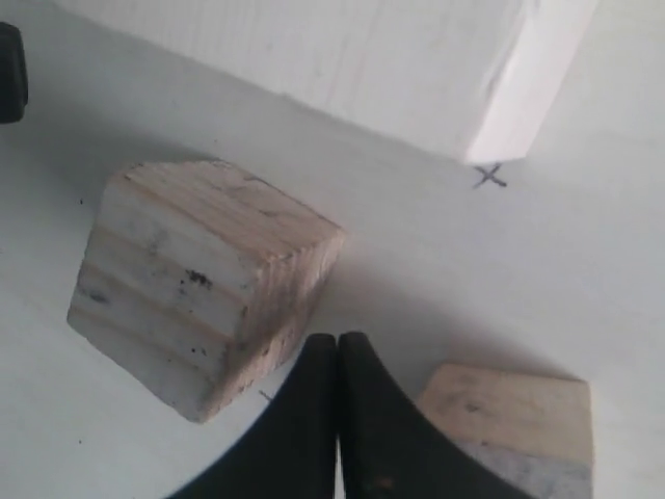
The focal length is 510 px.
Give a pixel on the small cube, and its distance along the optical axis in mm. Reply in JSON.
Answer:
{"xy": [515, 426], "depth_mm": 115}

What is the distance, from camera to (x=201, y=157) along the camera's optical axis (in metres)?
0.179

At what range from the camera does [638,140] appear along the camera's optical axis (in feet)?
0.405

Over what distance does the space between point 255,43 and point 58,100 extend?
0.165 m

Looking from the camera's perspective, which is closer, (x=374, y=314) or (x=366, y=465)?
(x=366, y=465)

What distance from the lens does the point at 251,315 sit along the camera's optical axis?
12.4 centimetres

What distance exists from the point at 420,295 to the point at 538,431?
0.050m

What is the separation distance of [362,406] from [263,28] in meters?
0.060

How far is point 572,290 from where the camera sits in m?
0.134

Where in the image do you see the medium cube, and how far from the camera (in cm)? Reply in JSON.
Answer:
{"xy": [198, 282], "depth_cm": 12.4}

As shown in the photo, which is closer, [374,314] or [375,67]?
[375,67]

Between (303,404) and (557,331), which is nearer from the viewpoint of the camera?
(303,404)

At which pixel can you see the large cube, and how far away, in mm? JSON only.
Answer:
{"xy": [343, 61], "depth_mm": 68}

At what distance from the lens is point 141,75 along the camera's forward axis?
0.185 meters

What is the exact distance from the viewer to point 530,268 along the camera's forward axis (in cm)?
13.8

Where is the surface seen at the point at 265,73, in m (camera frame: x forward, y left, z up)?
(0.074, 0.009, 0.023)

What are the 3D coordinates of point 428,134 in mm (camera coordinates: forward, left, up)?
(66, -13, 12)

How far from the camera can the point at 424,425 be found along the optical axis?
7.9cm

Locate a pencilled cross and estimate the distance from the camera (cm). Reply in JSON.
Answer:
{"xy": [489, 177], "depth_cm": 13.9}

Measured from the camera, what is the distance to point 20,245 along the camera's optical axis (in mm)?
228

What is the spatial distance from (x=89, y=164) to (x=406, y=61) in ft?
0.566
